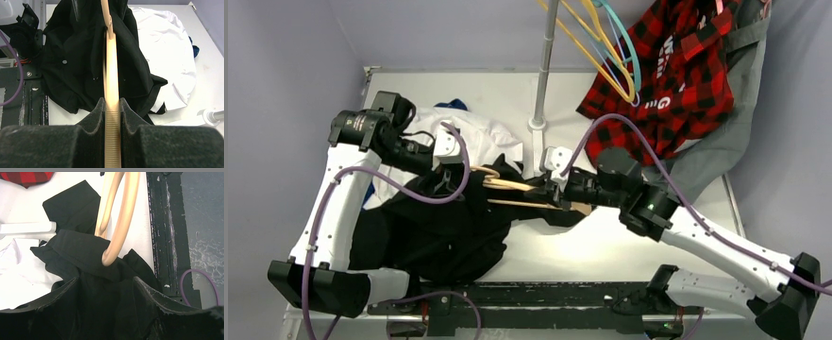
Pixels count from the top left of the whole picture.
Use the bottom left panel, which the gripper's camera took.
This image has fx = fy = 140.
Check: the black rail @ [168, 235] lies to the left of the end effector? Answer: No
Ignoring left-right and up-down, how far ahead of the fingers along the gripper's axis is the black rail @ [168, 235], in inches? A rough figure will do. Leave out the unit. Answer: 10
